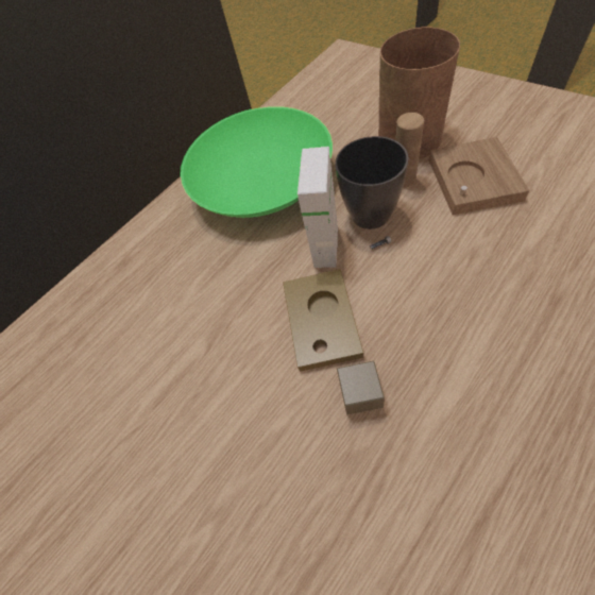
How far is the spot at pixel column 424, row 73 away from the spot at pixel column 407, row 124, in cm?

roughly 5 centimetres

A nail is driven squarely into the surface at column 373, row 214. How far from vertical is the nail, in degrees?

roughly 79 degrees

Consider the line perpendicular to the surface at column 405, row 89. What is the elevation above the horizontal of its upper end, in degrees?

roughly 0 degrees

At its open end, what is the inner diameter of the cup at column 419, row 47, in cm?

roughly 7 centimetres

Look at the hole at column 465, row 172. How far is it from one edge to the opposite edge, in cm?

roughly 4 centimetres

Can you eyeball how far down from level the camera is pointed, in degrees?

roughly 59 degrees

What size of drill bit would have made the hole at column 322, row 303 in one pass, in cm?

roughly 3 centimetres

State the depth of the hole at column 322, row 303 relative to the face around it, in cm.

roughly 1 centimetre

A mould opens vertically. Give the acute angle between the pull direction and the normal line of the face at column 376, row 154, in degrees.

roughly 85 degrees

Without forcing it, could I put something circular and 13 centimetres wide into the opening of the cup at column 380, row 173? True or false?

false

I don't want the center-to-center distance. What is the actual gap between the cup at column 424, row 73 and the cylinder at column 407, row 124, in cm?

roughly 2 centimetres

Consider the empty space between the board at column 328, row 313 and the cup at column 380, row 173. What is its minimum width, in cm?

roughly 6 centimetres

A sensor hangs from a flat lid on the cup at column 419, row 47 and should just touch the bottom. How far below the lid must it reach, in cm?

roughly 10 centimetres

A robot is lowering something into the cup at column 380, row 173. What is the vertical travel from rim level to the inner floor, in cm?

roughly 7 centimetres

